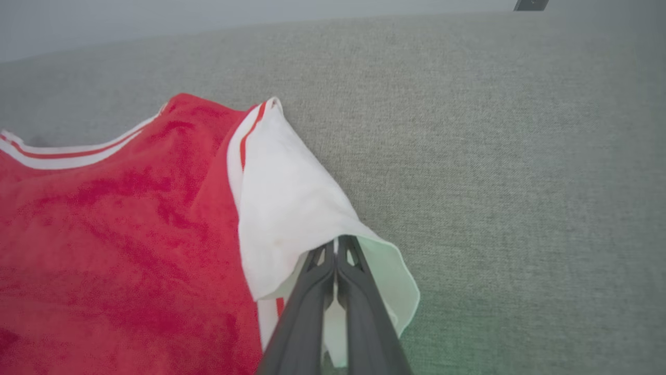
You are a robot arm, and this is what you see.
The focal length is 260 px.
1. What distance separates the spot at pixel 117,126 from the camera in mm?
197mm
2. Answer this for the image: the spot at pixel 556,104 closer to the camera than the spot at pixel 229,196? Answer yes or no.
no
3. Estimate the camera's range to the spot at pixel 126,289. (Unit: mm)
127mm
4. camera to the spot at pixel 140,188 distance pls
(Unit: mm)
152mm
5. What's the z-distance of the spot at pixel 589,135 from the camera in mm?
152mm
